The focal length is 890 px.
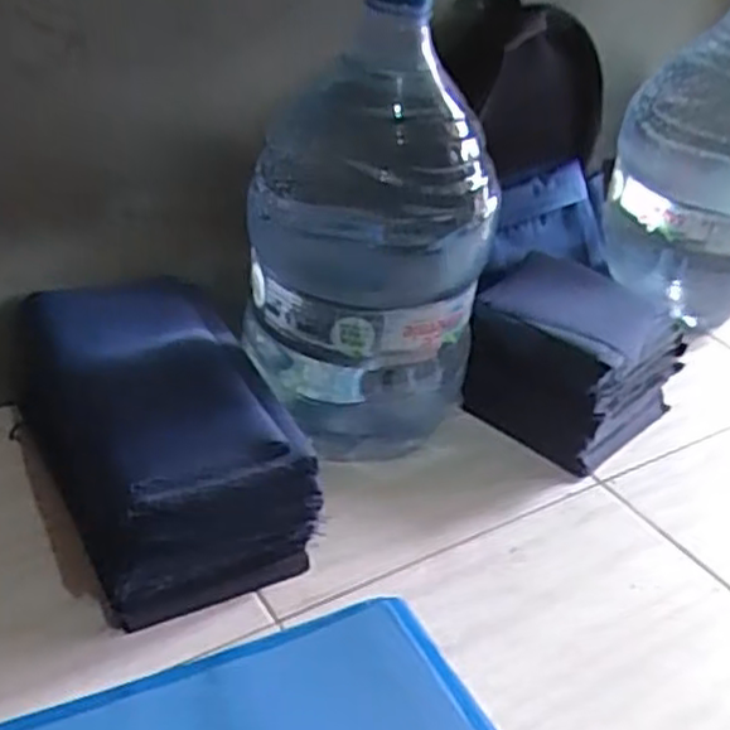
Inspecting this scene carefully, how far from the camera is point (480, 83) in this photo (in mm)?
925

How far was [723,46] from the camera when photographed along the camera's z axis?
1067 millimetres

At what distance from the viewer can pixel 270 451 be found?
72.6 centimetres

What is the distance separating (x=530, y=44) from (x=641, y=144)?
10.17 inches

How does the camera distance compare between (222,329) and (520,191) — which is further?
(520,191)

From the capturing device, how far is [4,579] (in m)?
0.770

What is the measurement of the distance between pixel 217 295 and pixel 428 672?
486 mm

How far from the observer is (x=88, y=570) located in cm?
78.4

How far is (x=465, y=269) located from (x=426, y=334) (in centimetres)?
7.3

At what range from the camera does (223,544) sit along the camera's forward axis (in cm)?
73.7

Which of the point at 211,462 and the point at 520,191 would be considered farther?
the point at 520,191

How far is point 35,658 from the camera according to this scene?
0.721 m

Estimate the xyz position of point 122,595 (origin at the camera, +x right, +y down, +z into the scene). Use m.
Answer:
(-0.190, 0.181, 0.707)

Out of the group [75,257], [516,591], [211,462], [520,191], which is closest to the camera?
[211,462]

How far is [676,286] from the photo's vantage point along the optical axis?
1251 millimetres

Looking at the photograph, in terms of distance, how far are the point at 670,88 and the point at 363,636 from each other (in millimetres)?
765

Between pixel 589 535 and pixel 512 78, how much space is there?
508 mm

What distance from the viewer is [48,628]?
73.9cm

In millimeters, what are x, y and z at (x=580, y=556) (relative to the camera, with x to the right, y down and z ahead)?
(210, 187, 867)

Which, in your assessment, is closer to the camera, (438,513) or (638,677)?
(638,677)

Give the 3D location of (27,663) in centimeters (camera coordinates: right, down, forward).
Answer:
(-26.8, 23.8, 71.8)

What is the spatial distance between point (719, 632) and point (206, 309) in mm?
580

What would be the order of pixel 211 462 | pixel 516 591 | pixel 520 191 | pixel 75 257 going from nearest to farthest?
pixel 211 462 → pixel 516 591 → pixel 75 257 → pixel 520 191
